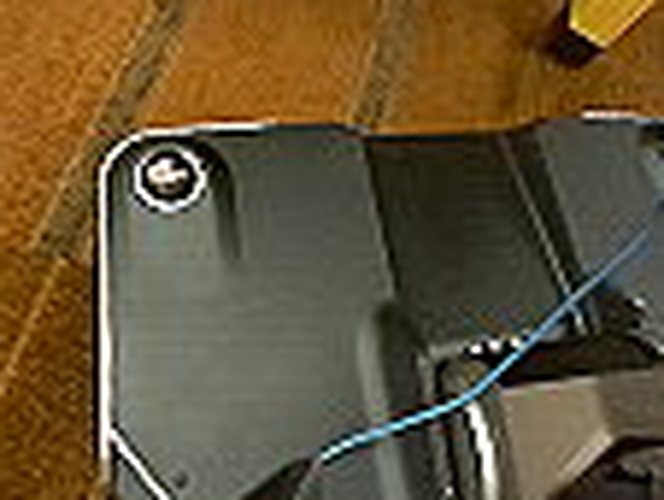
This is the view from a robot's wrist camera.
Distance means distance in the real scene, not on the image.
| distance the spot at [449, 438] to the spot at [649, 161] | 16.1in. |
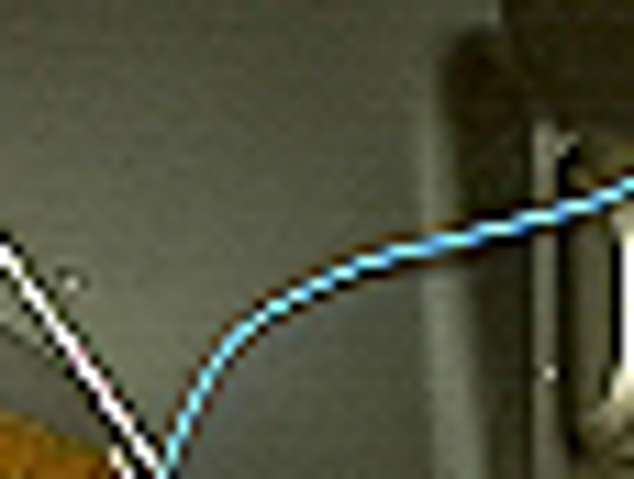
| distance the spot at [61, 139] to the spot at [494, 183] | 6.5in. |
